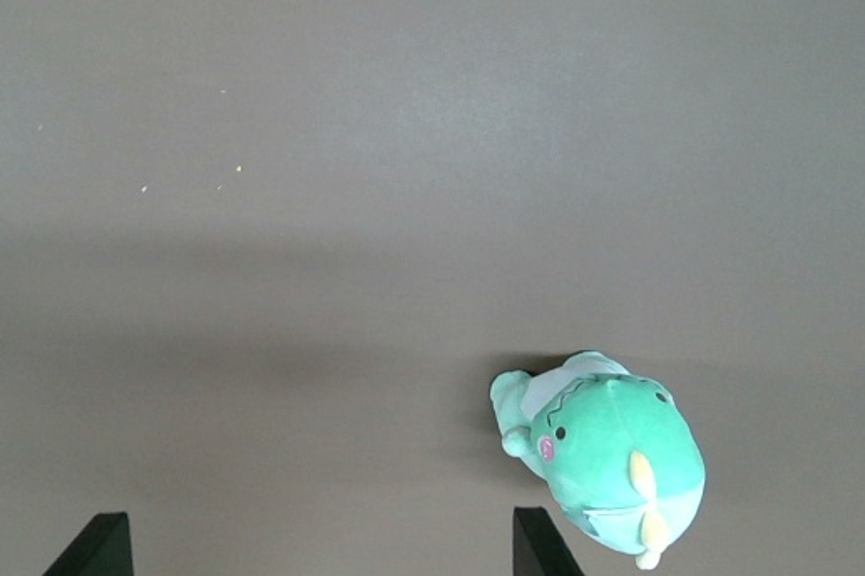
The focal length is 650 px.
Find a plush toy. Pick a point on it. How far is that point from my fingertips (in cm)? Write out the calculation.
Where the fingertips would meet: at (322, 521), depth: about 16.4 cm
Plush toy: at (601, 432), depth: about 39.2 cm
Forward = object depth - fingertip depth = 39.2 - 16.4 = 22.8 cm
Right of the fingertips: about 15.4 cm
Down from the fingertips: about 3.0 cm
Straight-line distance = sqrt(forward^2 + right^2 + down^2) = sqrt(22.8^2 + 15.4^2 + 3.0^2) = 27.7 cm
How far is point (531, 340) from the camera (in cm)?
55.7
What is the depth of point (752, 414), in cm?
56.4
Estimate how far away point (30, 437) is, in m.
0.582
